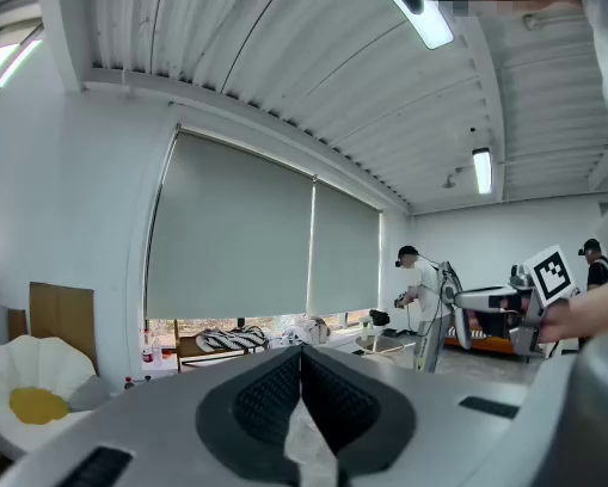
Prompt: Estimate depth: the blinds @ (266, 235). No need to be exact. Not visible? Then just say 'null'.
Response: 2.0m.

